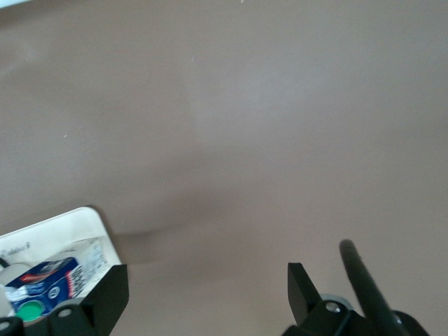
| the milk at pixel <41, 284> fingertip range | 41.5 cm |
